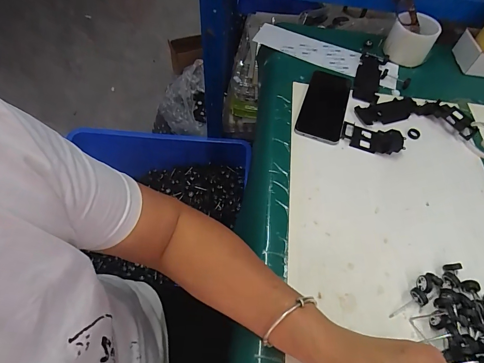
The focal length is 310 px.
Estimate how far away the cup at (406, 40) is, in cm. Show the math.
Edge pixels: (424, 14), (398, 65)
Real size ≈ 11.5 cm
Size in the image = √((424 − 398)² + (65 − 14)²) = 57 px
Distance from the camera = focal length × real size ÷ size in the image = 310 × 11.5 ÷ 57 = 62.5 cm
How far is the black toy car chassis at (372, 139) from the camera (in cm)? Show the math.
Edge pixels: (341, 135), (403, 145)
Real size ≈ 10.2 cm
Size in the image = √((403 − 341)² + (145 − 135)²) = 63 px
Distance from the camera = focal length × real size ÷ size in the image = 310 × 10.2 ÷ 63 = 50.2 cm
